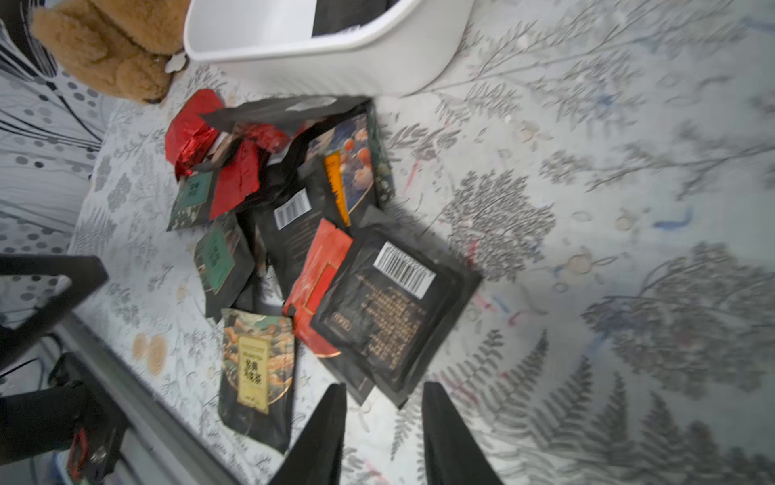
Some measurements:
Am I, at my fingertips, closer than 200 millimetres to the black barcoded sachet seen at (389, 302)? Write 1 for yes and 0 for no. Answer: 1
